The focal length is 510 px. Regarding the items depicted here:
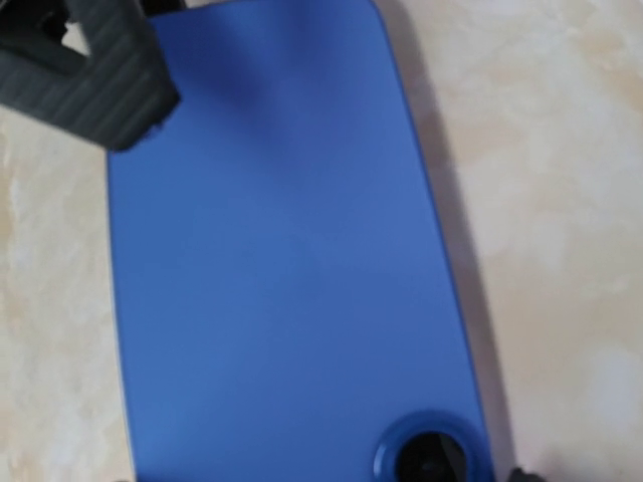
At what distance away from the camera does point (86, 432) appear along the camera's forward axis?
130 mm

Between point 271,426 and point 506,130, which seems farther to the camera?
point 506,130

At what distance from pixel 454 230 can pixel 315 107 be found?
4.2 centimetres

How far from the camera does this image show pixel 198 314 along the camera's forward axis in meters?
0.100

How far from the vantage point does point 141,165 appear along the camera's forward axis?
10.9 cm

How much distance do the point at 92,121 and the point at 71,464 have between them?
99 mm

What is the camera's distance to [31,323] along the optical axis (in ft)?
0.478

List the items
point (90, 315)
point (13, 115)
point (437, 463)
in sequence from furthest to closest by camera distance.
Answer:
point (13, 115)
point (90, 315)
point (437, 463)

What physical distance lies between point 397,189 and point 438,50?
0.049 metres

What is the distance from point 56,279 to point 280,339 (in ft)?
0.287

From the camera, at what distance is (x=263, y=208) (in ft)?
0.346

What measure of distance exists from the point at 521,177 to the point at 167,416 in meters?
0.094

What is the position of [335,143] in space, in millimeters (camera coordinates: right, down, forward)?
(4, -21, 109)

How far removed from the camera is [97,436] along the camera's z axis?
0.422 feet

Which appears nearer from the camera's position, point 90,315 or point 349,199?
point 349,199

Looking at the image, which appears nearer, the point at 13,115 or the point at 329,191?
the point at 329,191

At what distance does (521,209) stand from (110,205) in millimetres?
92

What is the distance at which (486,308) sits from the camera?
0.358ft

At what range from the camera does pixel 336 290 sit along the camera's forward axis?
101 millimetres

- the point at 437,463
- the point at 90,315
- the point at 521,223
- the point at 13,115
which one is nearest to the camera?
the point at 437,463

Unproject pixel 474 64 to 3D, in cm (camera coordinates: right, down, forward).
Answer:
(4.1, -4.6, 12.6)

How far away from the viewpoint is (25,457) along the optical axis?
134 mm

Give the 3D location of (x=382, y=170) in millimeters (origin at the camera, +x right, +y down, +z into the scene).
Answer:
(14, -15, 107)
